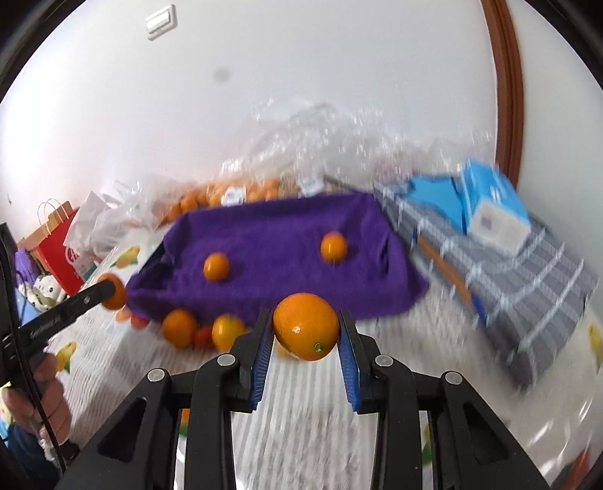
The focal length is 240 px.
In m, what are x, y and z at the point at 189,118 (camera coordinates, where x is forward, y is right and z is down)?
(0.464, -0.272, -0.310)

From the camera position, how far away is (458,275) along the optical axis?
19.4cm

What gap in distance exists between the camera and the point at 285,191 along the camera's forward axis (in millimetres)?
430

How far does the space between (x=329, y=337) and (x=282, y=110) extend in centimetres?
48.6

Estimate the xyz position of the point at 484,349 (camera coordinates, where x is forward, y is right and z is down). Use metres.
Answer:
(0.151, 0.169, 0.094)

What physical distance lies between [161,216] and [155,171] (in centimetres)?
22.5

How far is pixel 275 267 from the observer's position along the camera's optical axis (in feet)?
0.940

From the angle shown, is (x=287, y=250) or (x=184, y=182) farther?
(x=184, y=182)

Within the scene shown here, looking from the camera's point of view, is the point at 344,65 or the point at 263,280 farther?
the point at 344,65

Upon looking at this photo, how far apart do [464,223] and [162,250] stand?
44.2cm

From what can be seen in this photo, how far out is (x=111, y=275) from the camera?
0.188 m

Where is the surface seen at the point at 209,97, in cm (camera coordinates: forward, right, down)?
(43.6, -21.3, -34.3)

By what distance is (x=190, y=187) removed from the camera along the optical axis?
0.502 meters

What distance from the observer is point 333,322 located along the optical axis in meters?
0.104

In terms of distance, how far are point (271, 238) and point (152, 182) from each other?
11.18 inches

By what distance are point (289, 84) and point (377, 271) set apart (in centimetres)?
42.3

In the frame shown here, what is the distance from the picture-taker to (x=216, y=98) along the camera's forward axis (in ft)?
1.432

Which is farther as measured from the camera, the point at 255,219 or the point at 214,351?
the point at 255,219

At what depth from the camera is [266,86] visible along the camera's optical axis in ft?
1.383

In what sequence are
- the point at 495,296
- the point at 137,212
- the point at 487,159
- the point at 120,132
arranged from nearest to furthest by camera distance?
1. the point at 495,296
2. the point at 137,212
3. the point at 487,159
4. the point at 120,132

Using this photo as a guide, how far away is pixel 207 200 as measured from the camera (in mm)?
492

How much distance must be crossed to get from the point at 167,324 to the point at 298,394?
0.481 ft

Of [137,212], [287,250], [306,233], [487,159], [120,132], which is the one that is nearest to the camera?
[287,250]
